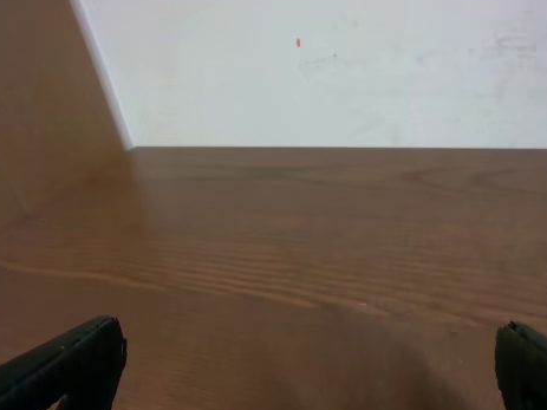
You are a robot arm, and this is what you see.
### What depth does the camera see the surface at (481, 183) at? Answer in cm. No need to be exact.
46 cm

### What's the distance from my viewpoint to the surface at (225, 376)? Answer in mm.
291 mm

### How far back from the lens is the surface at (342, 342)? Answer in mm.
298 mm

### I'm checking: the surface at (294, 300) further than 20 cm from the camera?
yes

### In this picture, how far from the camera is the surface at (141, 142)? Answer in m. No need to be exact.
0.77 m

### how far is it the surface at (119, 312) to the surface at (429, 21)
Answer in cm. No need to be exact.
50 cm

